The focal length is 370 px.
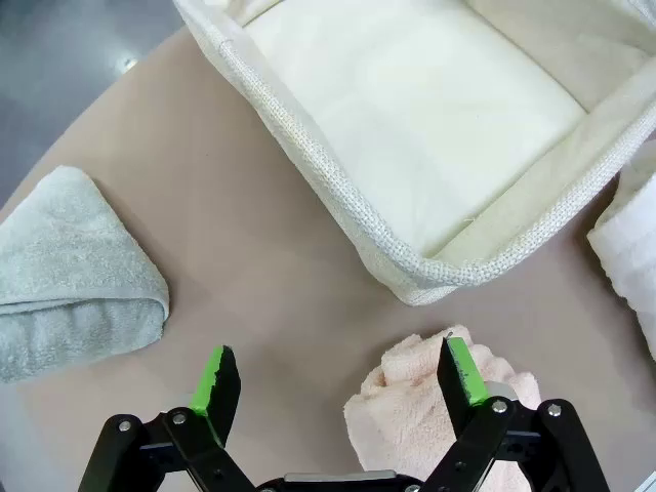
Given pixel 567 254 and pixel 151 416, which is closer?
pixel 567 254

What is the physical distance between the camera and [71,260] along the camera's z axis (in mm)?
179

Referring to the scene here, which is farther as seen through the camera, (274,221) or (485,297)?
(274,221)

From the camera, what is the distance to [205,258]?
26.1cm

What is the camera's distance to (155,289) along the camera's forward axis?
228 millimetres

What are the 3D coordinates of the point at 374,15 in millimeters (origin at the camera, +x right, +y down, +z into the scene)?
(39, -190, 259)

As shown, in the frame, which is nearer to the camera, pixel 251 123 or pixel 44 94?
pixel 251 123

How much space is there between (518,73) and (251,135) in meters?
0.212

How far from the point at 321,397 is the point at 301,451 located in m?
0.045

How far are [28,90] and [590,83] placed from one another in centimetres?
250.6

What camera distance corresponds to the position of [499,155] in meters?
0.234

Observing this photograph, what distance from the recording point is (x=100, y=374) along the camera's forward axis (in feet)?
0.868

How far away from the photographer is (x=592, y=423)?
0.676 feet

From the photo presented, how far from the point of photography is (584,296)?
0.219 meters

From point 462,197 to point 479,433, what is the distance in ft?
0.588

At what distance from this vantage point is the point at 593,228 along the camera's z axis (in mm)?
218

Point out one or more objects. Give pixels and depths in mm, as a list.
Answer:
- pale teal-green folded towel [71, 271]: 173 mm

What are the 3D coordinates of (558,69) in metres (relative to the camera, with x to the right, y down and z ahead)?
(0.173, -0.136, 0.216)
